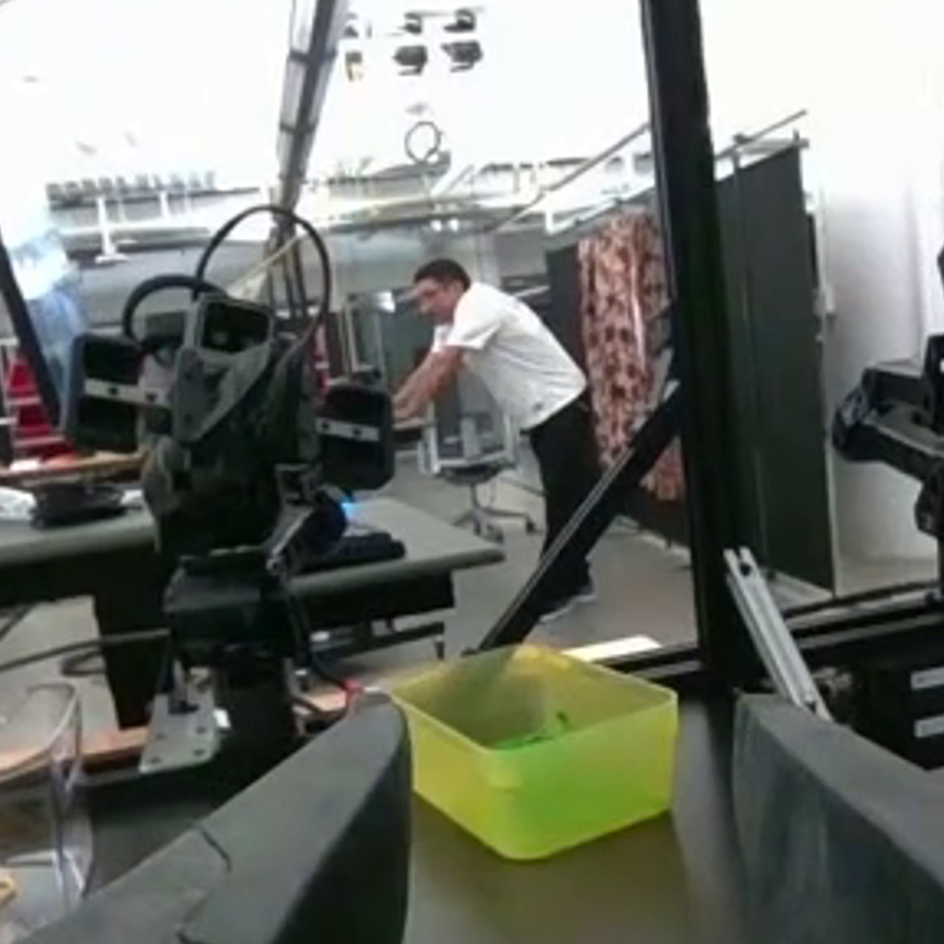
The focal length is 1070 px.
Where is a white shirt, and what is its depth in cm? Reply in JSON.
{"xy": [518, 360], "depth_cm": 452.5}
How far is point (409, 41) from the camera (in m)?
4.844
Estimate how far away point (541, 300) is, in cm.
503.7
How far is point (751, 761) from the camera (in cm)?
10.0
